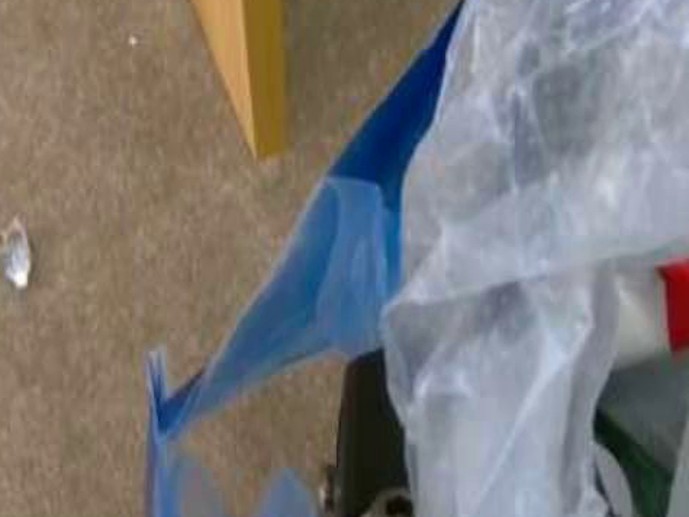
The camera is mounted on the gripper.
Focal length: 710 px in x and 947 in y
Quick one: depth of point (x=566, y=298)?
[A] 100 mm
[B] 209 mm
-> [A]
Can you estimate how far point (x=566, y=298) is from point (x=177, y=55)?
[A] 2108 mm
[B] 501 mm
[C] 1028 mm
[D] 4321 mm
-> [B]
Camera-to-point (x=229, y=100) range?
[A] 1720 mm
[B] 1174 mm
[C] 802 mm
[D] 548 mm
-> [D]
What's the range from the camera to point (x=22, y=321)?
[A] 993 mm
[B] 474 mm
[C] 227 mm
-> [B]
